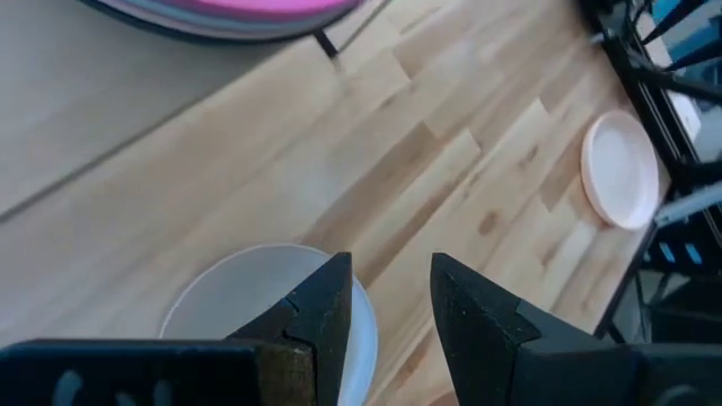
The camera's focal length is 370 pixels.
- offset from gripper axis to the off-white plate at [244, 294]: left 113 millimeters, then down 124 millimeters
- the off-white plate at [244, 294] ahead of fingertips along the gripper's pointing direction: 173 millimeters
